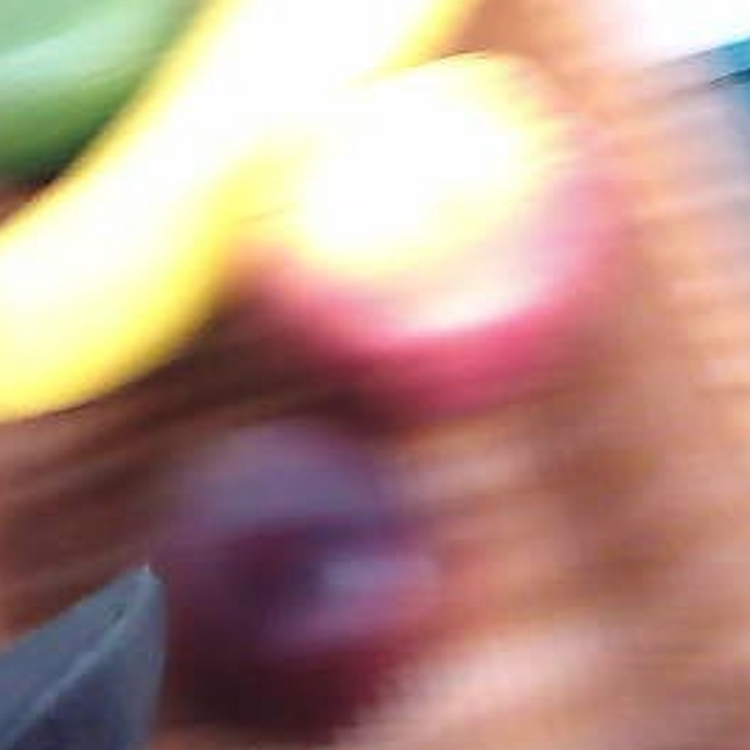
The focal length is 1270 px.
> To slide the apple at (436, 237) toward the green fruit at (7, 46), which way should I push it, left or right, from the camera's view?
Left.
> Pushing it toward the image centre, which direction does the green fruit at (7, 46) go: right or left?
Right.
